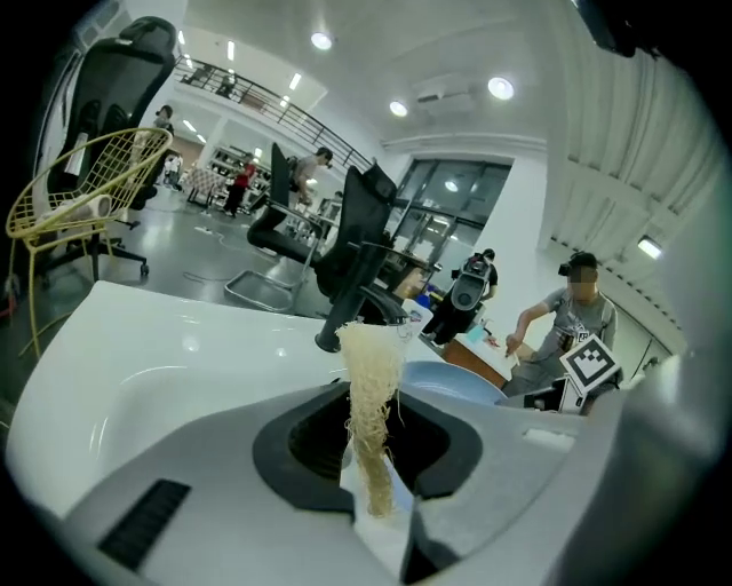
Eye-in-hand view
What's the depth of pixel [437, 380] in this frame in meters? Format: JSON

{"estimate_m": 0.276}

Identify whichever of pixel [370, 172] and pixel [501, 229] lies farther from the camera. Format: JSON

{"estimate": "pixel [501, 229]"}

pixel [424, 218] or pixel [495, 392] nearer to camera
Format: JSON

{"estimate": "pixel [495, 392]"}

What's the camera depth reading for pixel [379, 232] in meters? Format: JSON

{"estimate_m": 1.113}

